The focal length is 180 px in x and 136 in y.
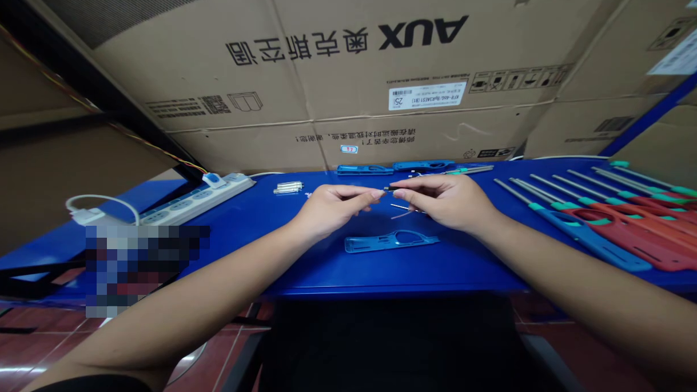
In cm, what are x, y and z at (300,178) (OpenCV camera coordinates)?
(-13.8, -6.8, 54.4)

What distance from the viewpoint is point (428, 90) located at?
0.350 metres

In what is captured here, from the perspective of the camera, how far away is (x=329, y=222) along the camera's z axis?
225mm

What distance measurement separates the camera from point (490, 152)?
1.518ft

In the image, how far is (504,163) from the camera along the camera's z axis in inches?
18.34

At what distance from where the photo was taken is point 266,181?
0.522 m

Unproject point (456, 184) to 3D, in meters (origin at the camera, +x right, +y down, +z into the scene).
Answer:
(0.124, -0.017, 0.202)

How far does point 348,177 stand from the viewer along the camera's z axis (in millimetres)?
503

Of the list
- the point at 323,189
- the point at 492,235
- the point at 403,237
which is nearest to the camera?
the point at 492,235

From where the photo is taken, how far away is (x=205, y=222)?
0.423 metres

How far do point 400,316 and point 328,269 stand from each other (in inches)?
7.99

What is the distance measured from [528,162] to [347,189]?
0.537 meters

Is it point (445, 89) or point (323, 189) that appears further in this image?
point (445, 89)

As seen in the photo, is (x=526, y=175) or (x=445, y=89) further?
(x=526, y=175)

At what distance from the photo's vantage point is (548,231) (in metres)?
0.274

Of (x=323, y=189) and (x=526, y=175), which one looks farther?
(x=526, y=175)

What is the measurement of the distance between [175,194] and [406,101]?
657mm

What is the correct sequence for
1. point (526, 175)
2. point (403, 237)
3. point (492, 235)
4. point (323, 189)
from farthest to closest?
point (526, 175) → point (403, 237) → point (323, 189) → point (492, 235)

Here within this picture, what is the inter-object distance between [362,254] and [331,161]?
0.341 m

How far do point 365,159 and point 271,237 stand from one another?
363 mm

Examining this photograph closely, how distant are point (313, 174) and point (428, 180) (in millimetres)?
391

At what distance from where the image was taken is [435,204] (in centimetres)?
20.7

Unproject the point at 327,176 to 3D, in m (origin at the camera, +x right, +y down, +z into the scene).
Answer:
(-0.062, -0.076, 0.546)
